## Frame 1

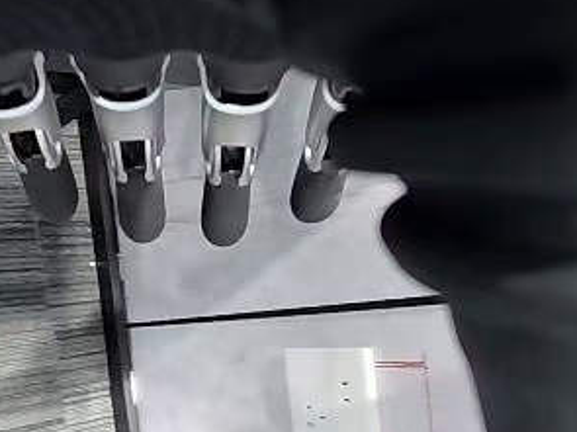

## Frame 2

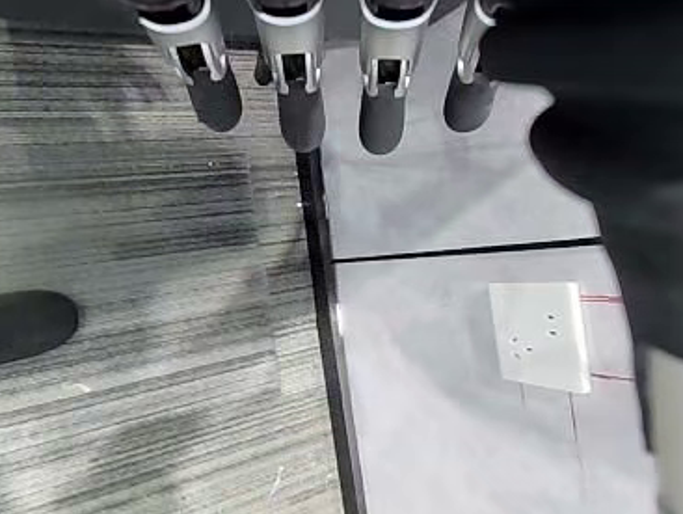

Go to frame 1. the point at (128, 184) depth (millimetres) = 183
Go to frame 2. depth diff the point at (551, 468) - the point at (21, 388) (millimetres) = -125
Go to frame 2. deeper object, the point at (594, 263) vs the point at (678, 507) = point at (594, 263)
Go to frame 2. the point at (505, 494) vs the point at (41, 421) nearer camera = point at (505, 494)
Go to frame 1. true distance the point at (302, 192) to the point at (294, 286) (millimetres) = 298
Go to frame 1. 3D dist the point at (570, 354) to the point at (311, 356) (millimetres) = 406
